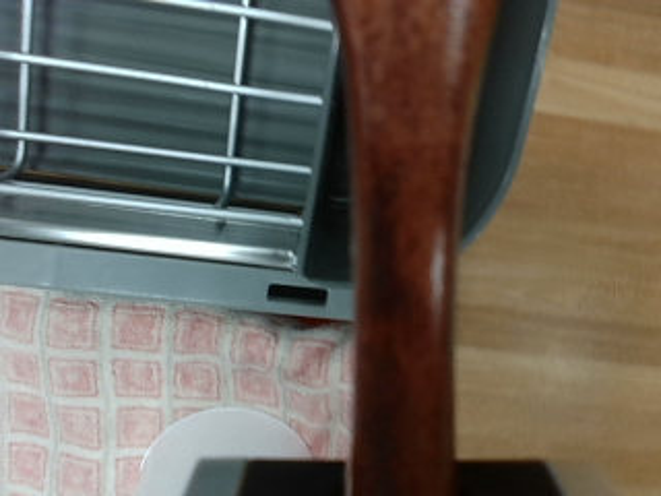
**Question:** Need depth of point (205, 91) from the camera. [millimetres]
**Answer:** 275 mm.

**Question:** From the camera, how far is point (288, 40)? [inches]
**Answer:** 10.7 in.

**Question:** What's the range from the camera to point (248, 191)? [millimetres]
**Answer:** 282 mm.

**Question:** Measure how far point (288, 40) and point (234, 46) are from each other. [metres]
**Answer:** 0.023 m.

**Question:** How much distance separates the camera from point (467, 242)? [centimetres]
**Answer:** 17.6 cm.

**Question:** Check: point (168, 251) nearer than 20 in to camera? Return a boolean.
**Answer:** True

